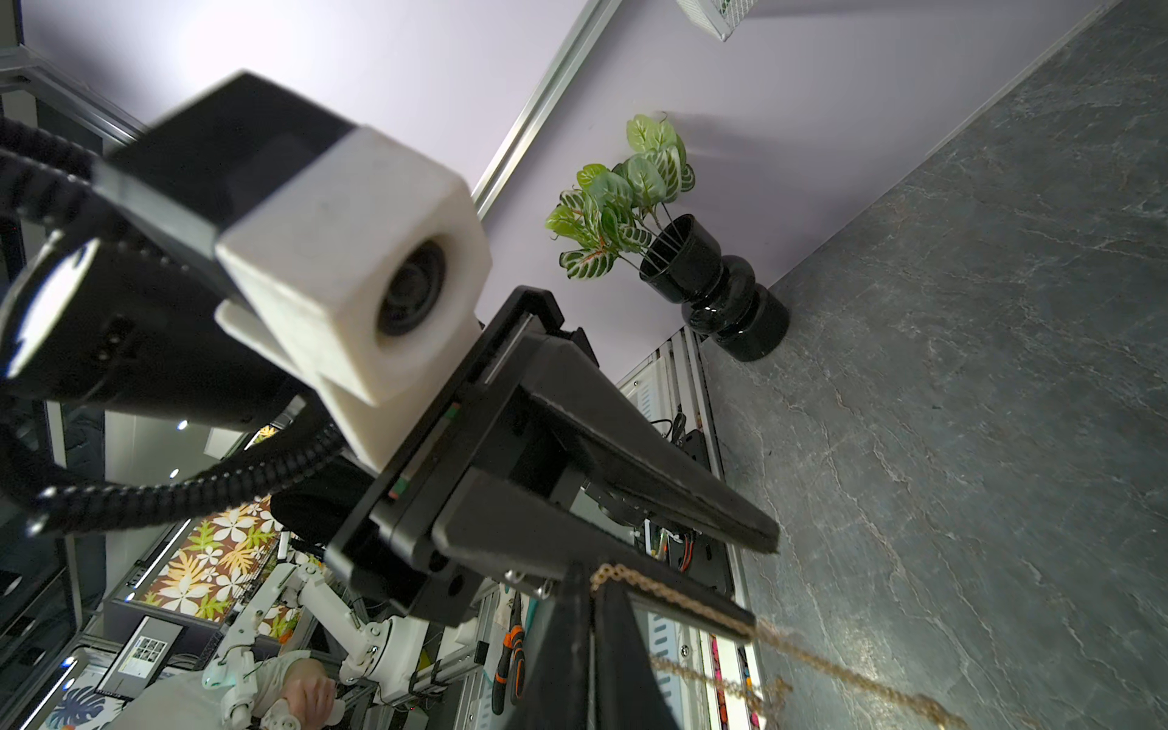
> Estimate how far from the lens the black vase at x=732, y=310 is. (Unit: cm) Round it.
49 centimeters.
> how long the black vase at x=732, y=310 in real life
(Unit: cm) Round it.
19 centimeters.
